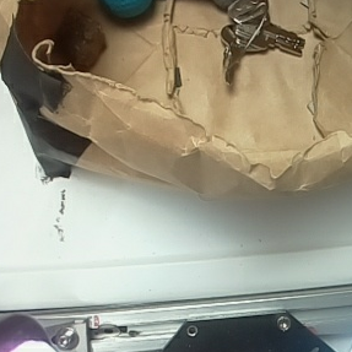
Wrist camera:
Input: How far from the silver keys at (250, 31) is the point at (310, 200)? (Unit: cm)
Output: 12.7 cm
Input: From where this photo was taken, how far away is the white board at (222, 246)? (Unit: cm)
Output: 27.6 cm
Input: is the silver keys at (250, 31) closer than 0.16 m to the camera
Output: No
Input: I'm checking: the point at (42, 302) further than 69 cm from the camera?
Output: No
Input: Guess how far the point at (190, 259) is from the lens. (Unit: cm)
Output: 27.7 cm
